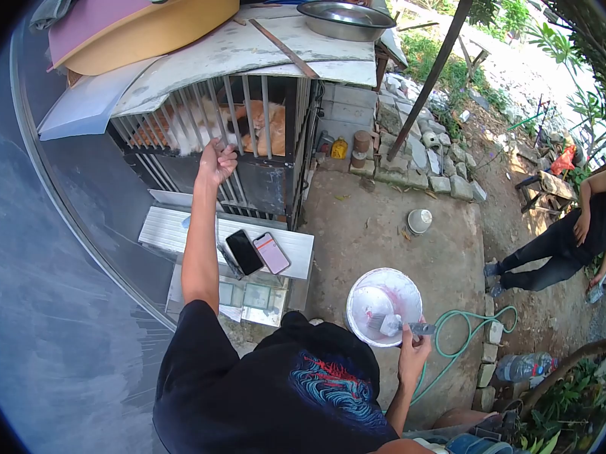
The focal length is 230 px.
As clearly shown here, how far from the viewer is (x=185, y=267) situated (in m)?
0.388

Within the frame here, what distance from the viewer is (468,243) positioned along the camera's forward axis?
5.238 ft

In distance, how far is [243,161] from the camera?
58.2cm

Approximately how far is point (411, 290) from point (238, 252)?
3.049ft

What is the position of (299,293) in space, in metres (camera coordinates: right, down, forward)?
(-0.022, 0.397, 1.355)

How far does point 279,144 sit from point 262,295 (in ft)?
2.410

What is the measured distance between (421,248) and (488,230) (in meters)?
0.860

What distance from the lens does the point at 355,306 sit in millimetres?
584

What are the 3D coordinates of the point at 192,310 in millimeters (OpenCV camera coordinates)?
(-173, 129, 317)

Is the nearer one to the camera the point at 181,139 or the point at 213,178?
the point at 213,178

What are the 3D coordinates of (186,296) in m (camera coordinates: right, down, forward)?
(-0.206, 0.122, 0.365)

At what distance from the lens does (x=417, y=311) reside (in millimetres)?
442

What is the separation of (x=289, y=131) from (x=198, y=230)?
277 millimetres

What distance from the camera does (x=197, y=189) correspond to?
44.5cm

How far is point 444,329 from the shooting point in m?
1.305

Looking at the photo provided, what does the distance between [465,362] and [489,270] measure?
0.764 m

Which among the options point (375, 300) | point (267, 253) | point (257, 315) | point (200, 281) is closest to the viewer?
point (200, 281)

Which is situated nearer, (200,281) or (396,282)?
(200,281)

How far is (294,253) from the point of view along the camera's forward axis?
78.9 centimetres

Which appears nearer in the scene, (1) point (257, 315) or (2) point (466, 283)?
(1) point (257, 315)

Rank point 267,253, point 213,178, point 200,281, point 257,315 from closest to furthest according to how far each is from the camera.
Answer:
point 200,281 → point 213,178 → point 267,253 → point 257,315

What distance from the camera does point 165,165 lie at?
66.9cm

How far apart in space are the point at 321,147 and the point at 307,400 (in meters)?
1.671
